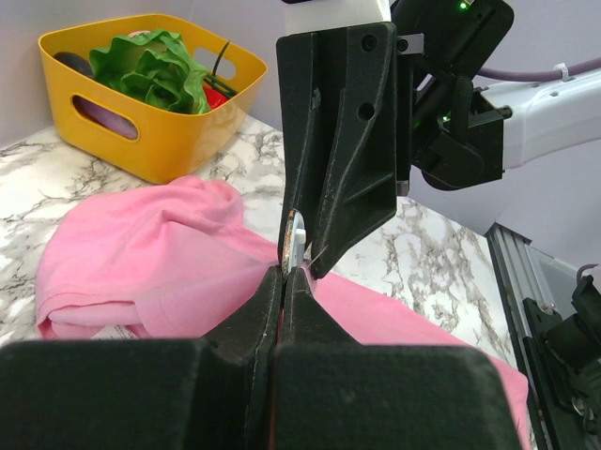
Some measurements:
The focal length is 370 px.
The image puts the surface at column 282, row 16 at a depth of 666mm.
The image puts the surface at column 427, row 383 at a depth of 31mm.
Of the surface at column 64, row 223 and the surface at column 208, row 401, the more distant from the viewpoint is the surface at column 64, row 223.
In this image, the depth of the surface at column 331, row 130 is roughly 193mm.
The surface at column 87, row 115 is at a depth of 427mm.
